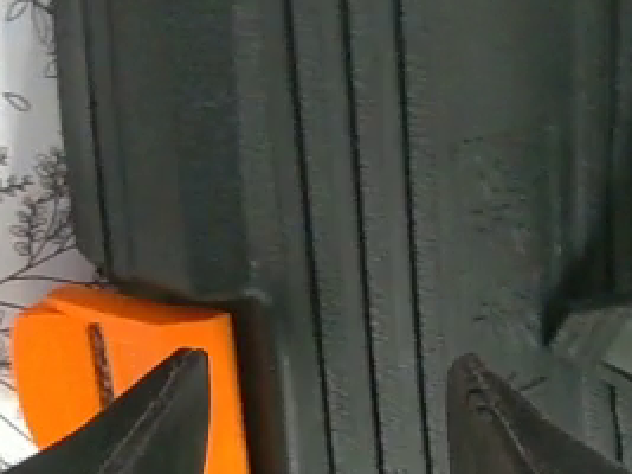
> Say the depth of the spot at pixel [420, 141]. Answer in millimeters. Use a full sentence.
The spot at pixel [420, 141] lies at roughly 175 mm from the camera.
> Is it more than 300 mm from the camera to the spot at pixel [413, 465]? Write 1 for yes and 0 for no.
0
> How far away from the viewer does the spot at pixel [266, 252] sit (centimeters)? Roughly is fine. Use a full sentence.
The z-distance from the camera to the spot at pixel [266, 252] is 16 cm.
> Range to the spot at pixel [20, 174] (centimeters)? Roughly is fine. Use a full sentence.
The spot at pixel [20, 174] lies at roughly 20 cm from the camera.
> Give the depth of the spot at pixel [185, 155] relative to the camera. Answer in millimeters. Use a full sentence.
The spot at pixel [185, 155] has a depth from the camera of 155 mm.
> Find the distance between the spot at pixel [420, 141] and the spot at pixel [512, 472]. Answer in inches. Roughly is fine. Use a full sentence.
In the real scene, the spot at pixel [420, 141] and the spot at pixel [512, 472] are separated by 4 in, point to point.
